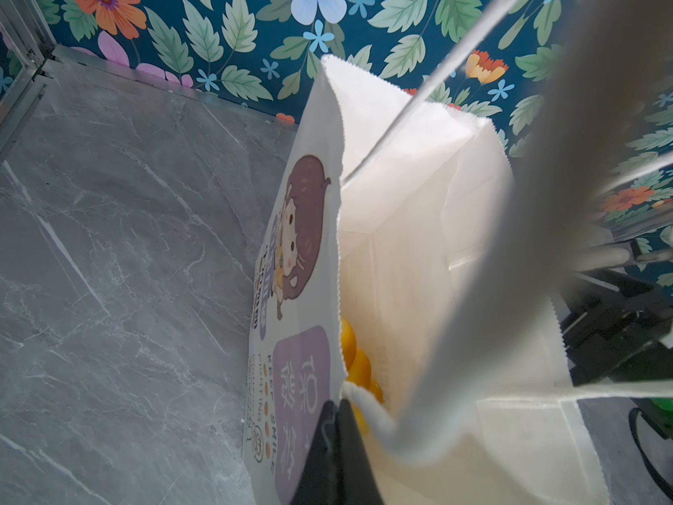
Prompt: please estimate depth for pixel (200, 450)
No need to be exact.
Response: 28 centimetres.

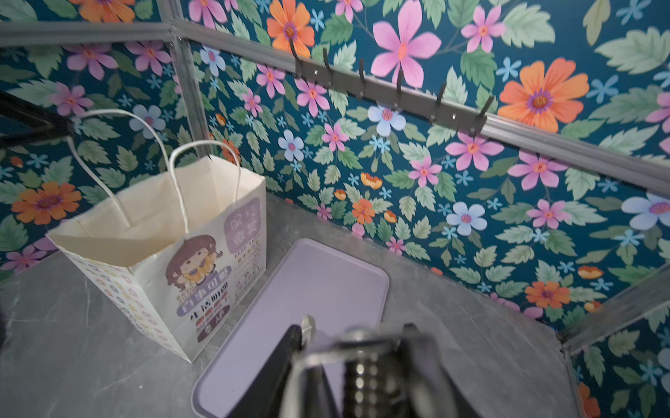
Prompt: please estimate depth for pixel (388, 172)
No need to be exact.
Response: 59 centimetres.

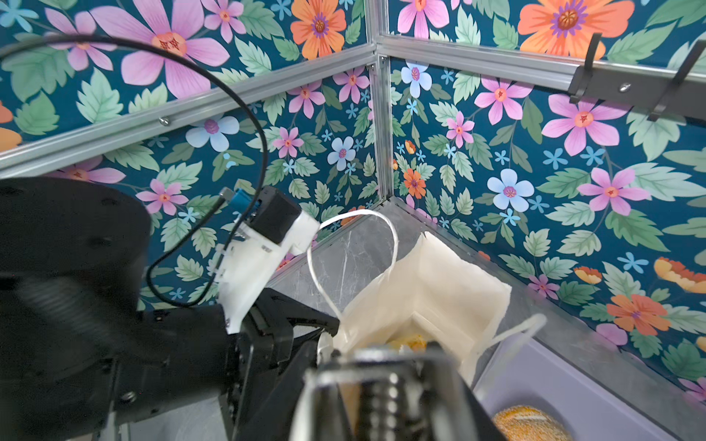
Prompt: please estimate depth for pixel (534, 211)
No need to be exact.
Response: 47 centimetres.

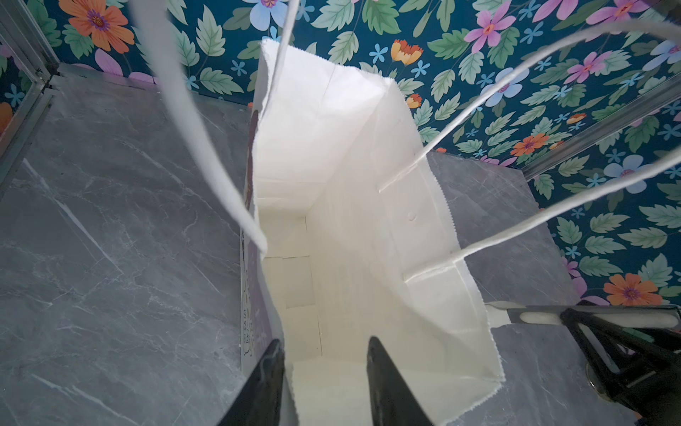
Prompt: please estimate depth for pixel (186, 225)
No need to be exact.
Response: 36 centimetres.

